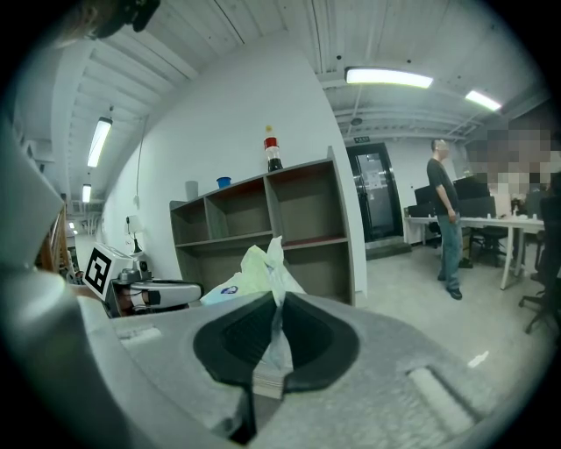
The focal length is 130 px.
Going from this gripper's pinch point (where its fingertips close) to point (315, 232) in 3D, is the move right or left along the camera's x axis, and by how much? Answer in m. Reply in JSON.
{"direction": "right", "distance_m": 0.153}

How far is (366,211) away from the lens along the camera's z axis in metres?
2.89

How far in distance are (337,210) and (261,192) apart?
0.35m

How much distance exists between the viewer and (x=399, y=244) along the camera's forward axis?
8.256 feet

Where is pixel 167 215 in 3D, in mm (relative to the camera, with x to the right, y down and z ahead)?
(-875, -74, 840)

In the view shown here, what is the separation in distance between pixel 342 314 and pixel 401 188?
3.83m

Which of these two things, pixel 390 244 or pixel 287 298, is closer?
pixel 287 298

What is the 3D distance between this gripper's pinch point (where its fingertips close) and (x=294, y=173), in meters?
0.46

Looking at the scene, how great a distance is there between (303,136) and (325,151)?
0.13 m

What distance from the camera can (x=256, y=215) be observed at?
0.63m

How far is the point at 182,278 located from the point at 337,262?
2.780 feet

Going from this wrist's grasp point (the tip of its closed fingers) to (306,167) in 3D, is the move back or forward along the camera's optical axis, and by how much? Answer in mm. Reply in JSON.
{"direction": "forward", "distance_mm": 347}

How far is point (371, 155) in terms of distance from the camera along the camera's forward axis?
2.74 meters

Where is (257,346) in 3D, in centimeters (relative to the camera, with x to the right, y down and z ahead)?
(-1.8, 9.0, 7.6)

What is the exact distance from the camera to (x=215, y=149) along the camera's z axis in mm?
681

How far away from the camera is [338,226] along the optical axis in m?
0.53

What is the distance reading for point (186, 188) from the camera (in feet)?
2.07

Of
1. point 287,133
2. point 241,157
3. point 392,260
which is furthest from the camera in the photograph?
point 392,260

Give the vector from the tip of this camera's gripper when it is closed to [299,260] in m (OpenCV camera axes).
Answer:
(0.090, 0.107, 0.480)

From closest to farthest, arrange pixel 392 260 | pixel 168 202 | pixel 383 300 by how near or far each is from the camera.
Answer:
pixel 168 202 → pixel 383 300 → pixel 392 260

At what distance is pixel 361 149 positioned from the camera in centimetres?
279.1

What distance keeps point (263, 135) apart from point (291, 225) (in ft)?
1.57

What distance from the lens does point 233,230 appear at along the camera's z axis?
67.4cm

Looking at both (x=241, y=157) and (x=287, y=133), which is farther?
(x=241, y=157)

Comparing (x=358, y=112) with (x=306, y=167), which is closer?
(x=306, y=167)

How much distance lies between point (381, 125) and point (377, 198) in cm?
175.0

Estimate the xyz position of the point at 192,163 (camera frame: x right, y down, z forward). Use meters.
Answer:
(-0.591, -0.408, 0.740)
